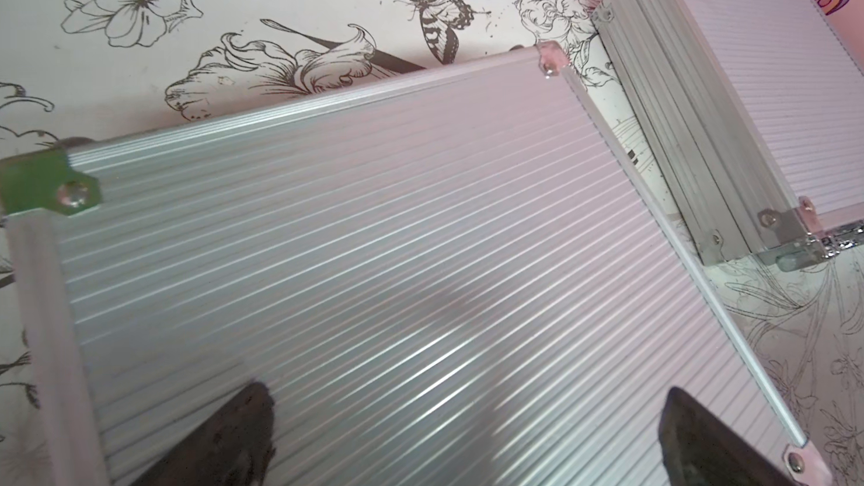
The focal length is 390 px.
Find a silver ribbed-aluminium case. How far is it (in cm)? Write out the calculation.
Pixel: (405, 247)
Endpoints: (43, 415), (701, 271)
Size in the image = √((701 - 43)² + (415 - 271)²) = 674 px
Real size ≈ 21.2 cm
Distance from the camera = focal length × real size / size in the image = 390 × 21.2 / 674 = 12.3 cm
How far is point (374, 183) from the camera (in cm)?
13.4
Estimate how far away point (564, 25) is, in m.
0.313
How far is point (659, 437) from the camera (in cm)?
9.8
